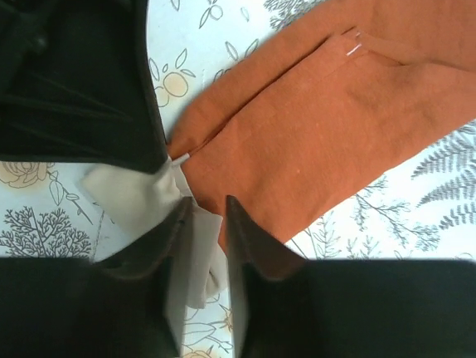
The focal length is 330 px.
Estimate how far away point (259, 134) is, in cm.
16.3
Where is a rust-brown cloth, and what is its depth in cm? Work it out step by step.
Pixel: (369, 79)
Opposite edges: (297, 20), (392, 166)
Size in pixels = sqrt((392 - 297)^2 + (166 - 20)^2) = 174 px
True size: about 9.5 cm
Depth = focal length * true size / size in pixels = 330 * 9.5 / 174 = 18.0 cm
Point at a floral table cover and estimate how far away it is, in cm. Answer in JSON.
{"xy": [216, 8], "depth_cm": 16.2}
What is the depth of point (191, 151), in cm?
15.8
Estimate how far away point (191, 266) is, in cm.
16.4
